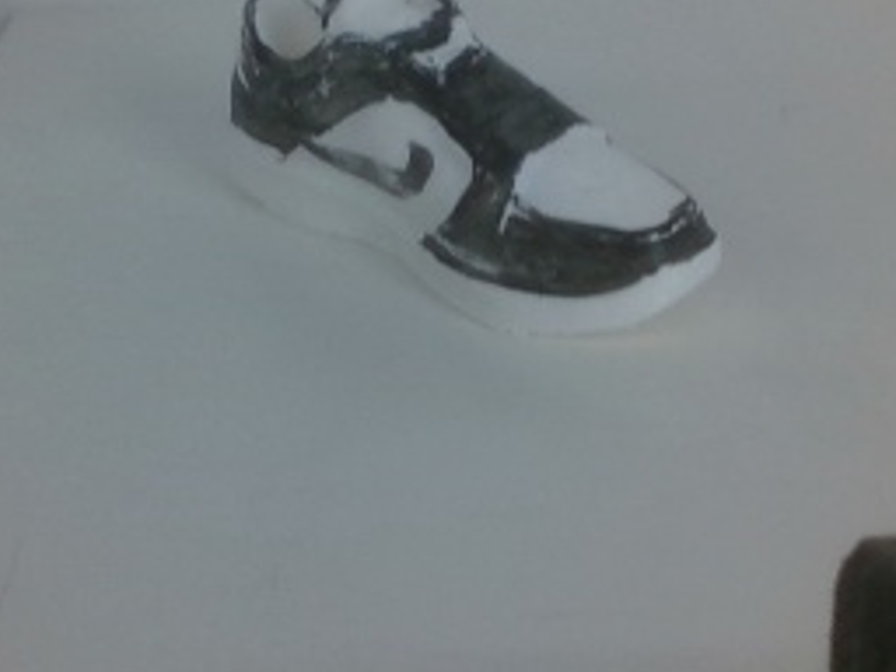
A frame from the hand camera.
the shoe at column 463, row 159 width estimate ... 6 cm
